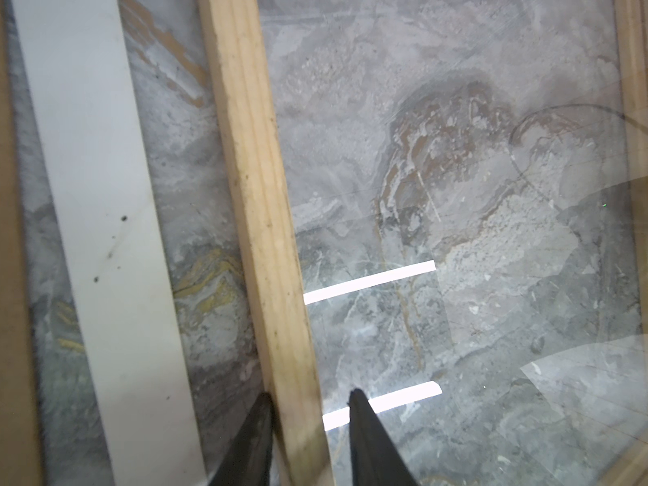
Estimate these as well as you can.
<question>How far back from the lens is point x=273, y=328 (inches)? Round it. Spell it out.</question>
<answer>three inches</answer>
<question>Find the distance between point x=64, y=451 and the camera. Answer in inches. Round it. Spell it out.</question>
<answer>three inches</answer>
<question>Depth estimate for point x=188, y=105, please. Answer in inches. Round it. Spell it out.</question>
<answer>four inches</answer>
